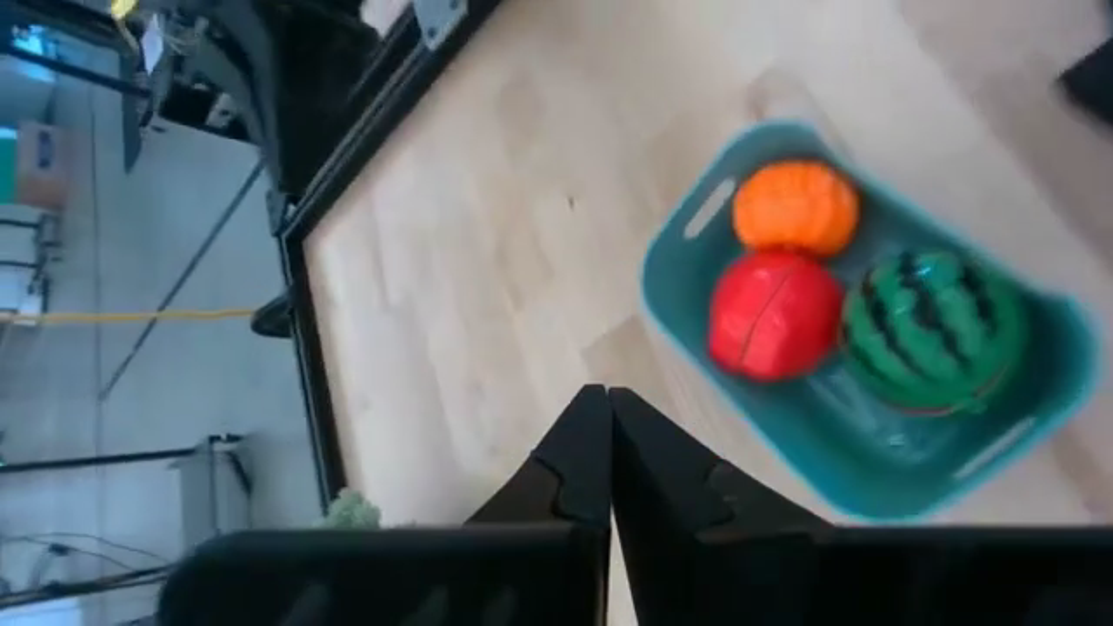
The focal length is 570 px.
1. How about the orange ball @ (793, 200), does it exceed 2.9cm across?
yes
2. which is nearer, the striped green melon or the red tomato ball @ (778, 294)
striped green melon
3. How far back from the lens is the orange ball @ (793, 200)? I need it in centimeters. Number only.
24.0
